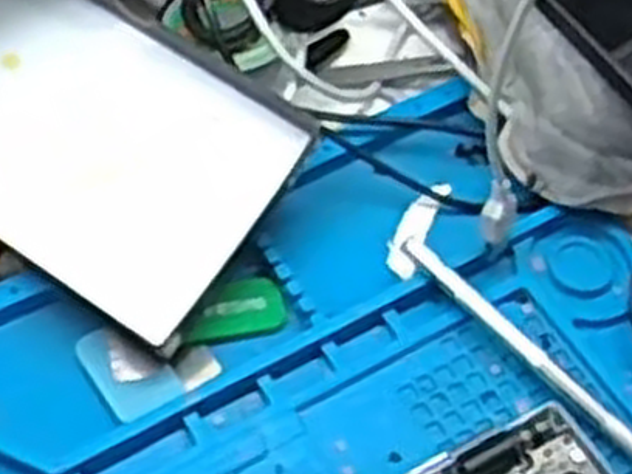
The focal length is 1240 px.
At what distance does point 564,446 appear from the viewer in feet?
1.389

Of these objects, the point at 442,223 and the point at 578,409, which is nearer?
the point at 578,409

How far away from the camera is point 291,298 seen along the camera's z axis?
1.507 feet

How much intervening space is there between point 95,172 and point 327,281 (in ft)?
0.321

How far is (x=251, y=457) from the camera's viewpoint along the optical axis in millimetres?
424

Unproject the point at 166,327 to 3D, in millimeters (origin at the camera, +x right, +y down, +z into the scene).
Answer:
(-52, 31, 431)

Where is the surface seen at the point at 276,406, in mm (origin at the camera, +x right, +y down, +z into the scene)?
(-14, 59, 436)

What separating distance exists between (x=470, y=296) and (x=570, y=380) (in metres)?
0.046

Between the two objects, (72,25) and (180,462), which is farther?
(72,25)

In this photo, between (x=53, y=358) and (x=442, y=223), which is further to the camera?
(x=442, y=223)

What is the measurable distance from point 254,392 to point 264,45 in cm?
13.5

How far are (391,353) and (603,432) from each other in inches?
3.08

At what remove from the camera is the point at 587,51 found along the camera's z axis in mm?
477

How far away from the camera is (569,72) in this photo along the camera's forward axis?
1.571 ft

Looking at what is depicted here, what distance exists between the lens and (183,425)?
1.414 ft

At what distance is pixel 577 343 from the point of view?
0.463m

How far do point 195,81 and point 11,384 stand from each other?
13.2 centimetres

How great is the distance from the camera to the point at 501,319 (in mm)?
453

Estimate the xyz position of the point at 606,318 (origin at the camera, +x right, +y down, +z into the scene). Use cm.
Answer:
(10.7, 2.9, 46.3)

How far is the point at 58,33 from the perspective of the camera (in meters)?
0.481

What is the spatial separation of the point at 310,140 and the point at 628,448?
0.155m
